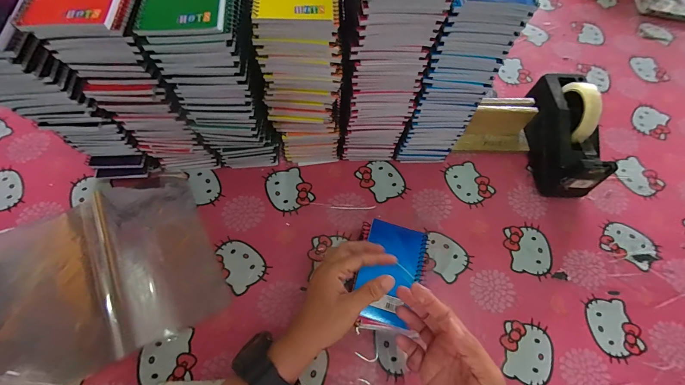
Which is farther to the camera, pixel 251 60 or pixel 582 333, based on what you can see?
pixel 582 333

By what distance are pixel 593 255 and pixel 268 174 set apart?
55.9 cm

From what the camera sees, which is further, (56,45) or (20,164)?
(20,164)

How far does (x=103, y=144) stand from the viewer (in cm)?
45.1

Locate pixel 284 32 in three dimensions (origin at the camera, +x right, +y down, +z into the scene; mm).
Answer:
(-60, -165, 309)

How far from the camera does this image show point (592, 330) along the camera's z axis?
0.444m

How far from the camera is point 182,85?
1.127ft

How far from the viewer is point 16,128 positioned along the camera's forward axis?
1.787 feet

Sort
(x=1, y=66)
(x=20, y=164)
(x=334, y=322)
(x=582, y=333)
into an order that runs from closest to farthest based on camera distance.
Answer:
1. (x=334, y=322)
2. (x=1, y=66)
3. (x=582, y=333)
4. (x=20, y=164)

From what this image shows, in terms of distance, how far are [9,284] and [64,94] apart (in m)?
0.285

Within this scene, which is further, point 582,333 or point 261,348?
point 582,333

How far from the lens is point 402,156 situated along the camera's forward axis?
541 mm

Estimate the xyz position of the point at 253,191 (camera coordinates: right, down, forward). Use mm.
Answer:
(-152, -2, 514)

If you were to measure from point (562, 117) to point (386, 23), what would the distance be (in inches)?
14.78

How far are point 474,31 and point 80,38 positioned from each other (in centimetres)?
41.2

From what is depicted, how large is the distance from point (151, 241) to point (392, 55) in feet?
1.496

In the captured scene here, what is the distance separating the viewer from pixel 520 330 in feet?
1.438

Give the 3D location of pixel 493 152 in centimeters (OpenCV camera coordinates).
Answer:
(28.6, -7.5, 56.5)

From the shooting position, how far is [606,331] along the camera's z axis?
44.4cm

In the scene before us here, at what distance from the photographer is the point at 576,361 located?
42.4 centimetres

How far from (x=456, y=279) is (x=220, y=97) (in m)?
0.424

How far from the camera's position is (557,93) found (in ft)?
1.672

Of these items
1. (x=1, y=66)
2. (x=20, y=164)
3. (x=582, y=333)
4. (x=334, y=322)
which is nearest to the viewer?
(x=334, y=322)
